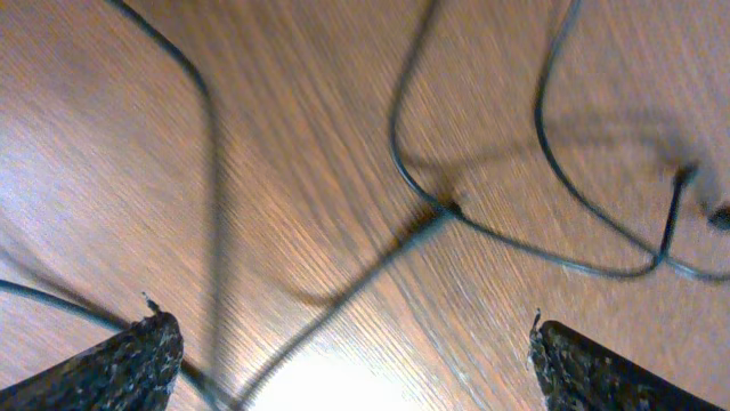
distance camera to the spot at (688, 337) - 0.223 meters.
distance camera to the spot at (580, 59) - 0.180 meters.
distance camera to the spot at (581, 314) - 0.207 meters.
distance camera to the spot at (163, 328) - 0.086 meters.
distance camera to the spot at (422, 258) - 0.186 meters.
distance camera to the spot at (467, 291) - 0.193 meters.
